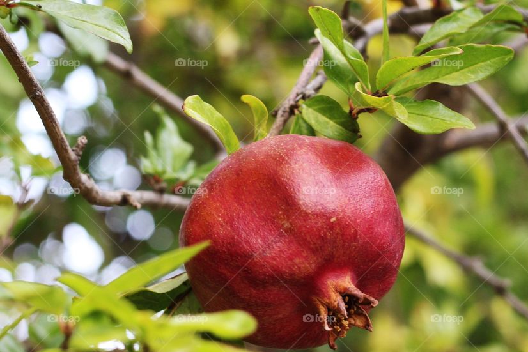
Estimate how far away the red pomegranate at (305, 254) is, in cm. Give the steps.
Edges: (179, 242), (404, 242)
Real size ≈ 8.1 cm
Size in pixels = 404 − 179 = 225 px
Focal length ≈ 2540 px
Distance from the camera = focal length × real size / size in pixels = 2540 × 8.1 / 225 = 91.4 cm
